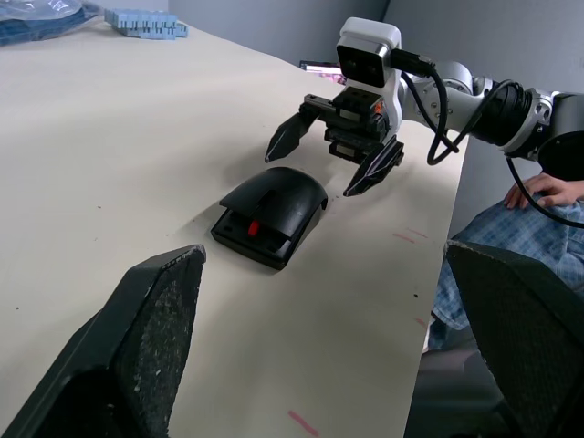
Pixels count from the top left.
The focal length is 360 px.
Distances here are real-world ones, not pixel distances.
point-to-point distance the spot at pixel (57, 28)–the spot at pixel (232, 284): 0.54 metres.
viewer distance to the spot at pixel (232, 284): 0.22 metres.
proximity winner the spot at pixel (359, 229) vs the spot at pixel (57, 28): The spot at pixel (359, 229).
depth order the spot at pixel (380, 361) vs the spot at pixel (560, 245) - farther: The spot at pixel (560, 245).
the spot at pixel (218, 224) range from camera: 0.25 metres.
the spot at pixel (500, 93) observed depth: 0.34 metres.
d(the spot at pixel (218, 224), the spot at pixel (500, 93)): 0.30 metres.
